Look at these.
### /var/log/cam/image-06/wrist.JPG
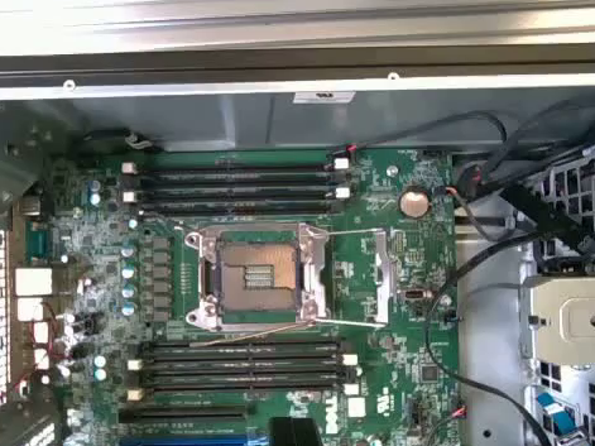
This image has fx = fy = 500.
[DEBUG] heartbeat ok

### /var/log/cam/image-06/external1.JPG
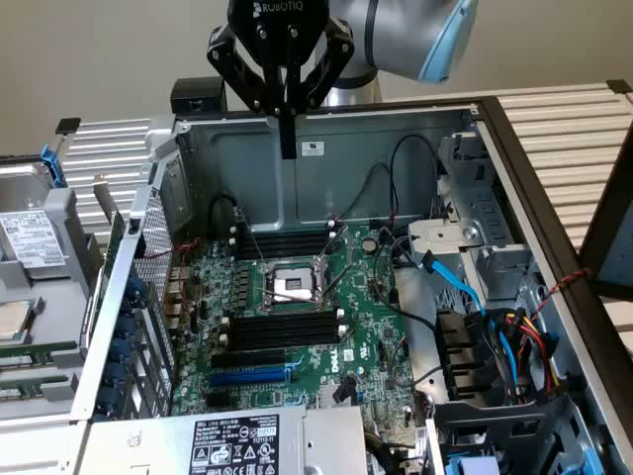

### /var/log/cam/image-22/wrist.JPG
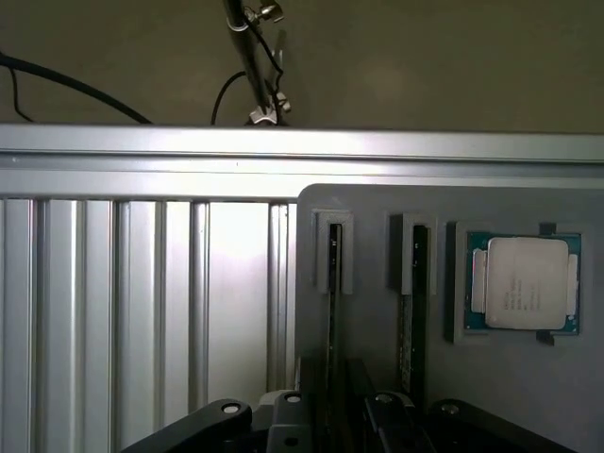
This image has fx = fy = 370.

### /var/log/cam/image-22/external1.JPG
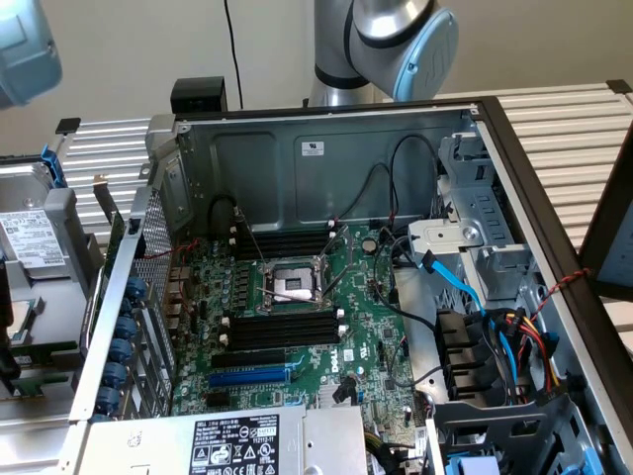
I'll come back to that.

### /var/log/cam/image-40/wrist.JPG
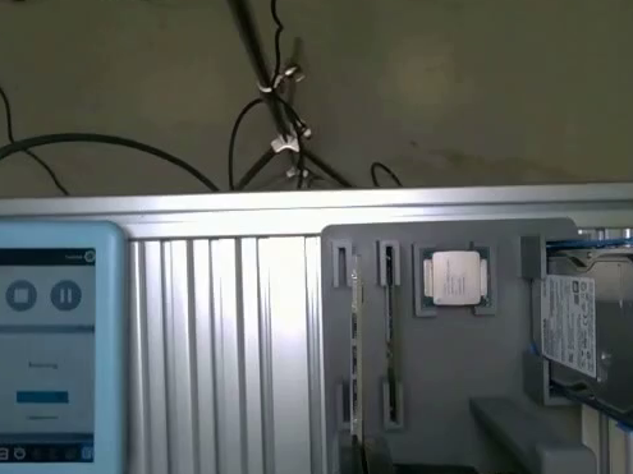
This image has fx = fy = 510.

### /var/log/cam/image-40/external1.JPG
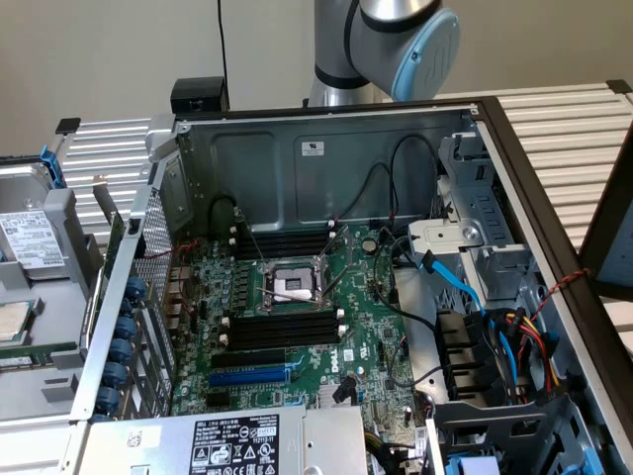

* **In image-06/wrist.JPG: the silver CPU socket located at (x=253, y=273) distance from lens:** 353 mm
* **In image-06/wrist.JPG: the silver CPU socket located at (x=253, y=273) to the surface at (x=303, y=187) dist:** 71 mm
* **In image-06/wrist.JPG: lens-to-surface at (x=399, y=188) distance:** 368 mm
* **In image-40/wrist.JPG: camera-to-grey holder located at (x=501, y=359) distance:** 399 mm
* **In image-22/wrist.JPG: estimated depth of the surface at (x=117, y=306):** 186 mm
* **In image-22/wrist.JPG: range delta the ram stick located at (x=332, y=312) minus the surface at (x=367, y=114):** -864 mm
